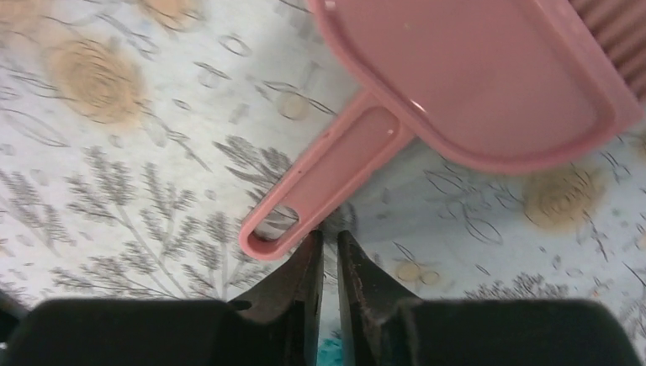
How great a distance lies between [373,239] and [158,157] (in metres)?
0.089

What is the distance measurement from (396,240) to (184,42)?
0.107m

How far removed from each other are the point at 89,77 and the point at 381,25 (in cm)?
9.4

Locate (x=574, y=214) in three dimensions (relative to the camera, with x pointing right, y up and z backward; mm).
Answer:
(101, -13, -143)

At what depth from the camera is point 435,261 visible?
0.157m

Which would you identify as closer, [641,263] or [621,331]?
[621,331]

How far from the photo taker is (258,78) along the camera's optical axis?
0.389ft

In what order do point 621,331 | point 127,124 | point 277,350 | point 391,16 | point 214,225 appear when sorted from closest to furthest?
point 621,331, point 277,350, point 391,16, point 127,124, point 214,225

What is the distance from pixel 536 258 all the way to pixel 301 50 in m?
0.131

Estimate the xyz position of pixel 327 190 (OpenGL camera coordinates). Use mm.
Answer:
(2, -3, -136)

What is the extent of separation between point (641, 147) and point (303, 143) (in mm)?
122

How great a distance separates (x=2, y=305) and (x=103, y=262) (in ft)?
0.225

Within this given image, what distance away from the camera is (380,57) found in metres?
0.108

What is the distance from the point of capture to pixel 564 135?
125 millimetres

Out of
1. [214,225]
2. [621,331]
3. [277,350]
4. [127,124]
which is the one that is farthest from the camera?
[214,225]

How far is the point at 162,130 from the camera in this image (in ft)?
0.422

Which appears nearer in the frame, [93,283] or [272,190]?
[272,190]

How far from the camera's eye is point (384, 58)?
0.108 meters

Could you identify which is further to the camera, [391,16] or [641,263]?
[641,263]

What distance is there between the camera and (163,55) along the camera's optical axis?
0.116m

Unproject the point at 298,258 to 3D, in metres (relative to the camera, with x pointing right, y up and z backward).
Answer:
(-0.007, -0.023, -0.110)

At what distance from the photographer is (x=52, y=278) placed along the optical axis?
167 millimetres

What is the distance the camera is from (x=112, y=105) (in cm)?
12.4
